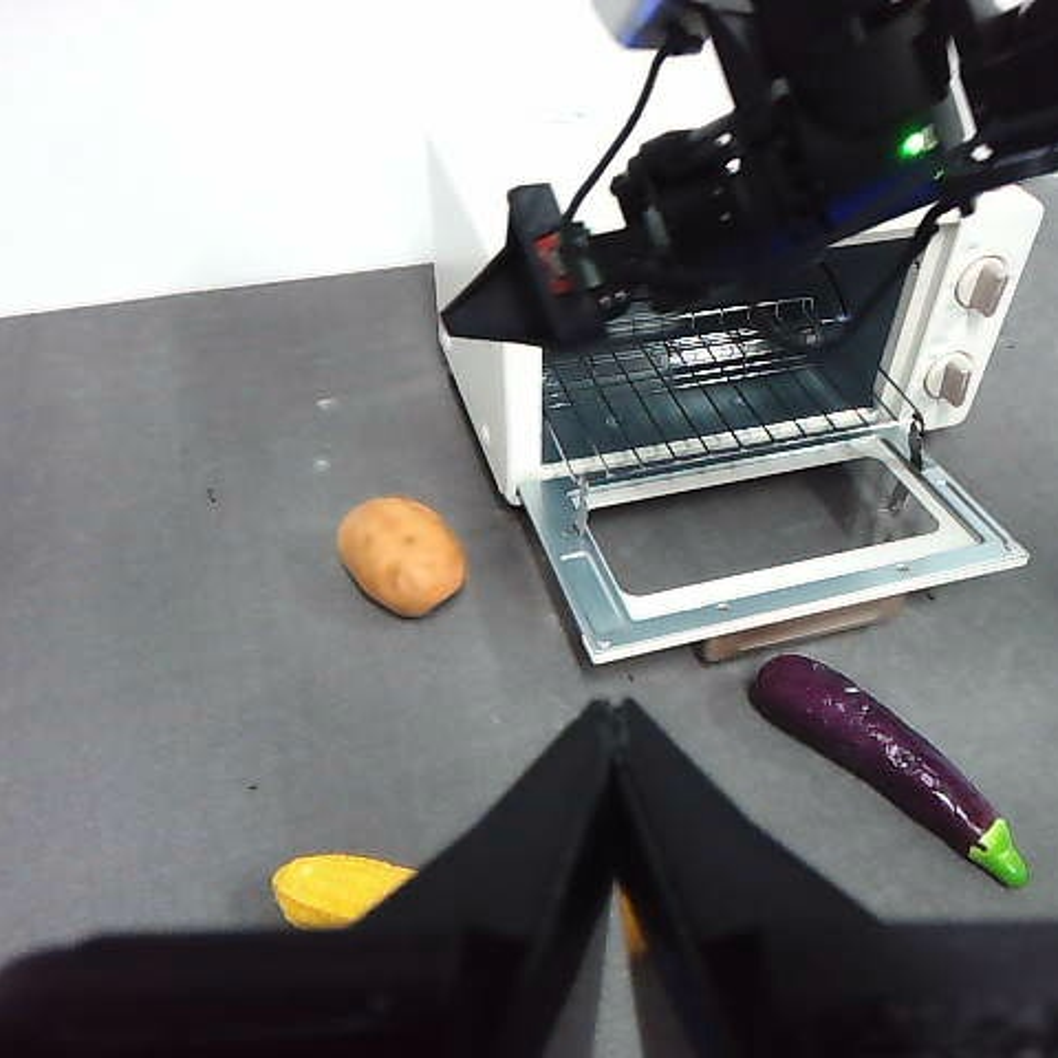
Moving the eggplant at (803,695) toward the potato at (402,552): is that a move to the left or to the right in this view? Left
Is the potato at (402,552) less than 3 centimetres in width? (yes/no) No
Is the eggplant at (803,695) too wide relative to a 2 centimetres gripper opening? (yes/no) Yes
